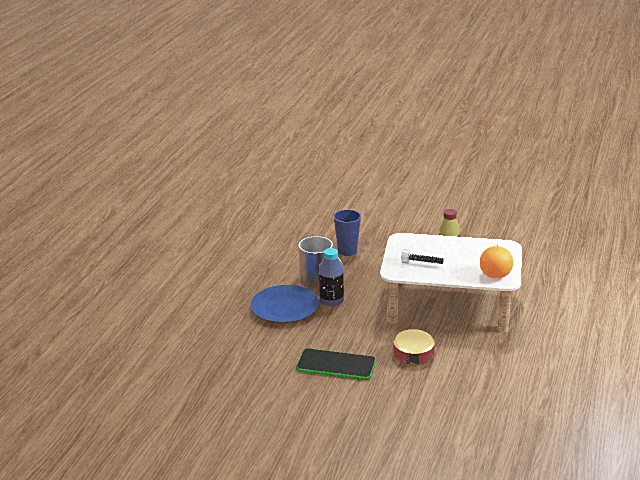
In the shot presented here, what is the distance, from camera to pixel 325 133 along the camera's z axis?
319.2 centimetres

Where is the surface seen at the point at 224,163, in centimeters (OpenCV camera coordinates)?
(-27.3, -21.9, 302.2)

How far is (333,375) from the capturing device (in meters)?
2.13

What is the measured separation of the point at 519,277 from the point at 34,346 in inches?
40.88

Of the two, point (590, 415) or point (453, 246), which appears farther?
point (453, 246)

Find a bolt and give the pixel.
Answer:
(420,258)

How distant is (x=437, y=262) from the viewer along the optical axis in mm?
2264

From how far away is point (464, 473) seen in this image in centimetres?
188.0

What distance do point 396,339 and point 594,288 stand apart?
1.719 feet

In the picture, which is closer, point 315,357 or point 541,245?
point 315,357

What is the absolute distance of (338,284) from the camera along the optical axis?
2340mm

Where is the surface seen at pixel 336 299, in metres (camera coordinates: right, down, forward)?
(0.037, 0.133, 2.356)

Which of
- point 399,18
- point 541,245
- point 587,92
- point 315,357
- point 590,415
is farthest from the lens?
point 399,18

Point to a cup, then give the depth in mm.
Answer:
(347, 231), 2511 mm

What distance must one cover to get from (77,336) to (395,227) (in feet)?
2.79

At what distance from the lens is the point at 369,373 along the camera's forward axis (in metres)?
2.13

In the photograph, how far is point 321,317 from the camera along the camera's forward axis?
2323mm

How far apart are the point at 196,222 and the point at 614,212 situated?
107.4cm

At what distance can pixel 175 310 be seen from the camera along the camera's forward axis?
236.0 cm
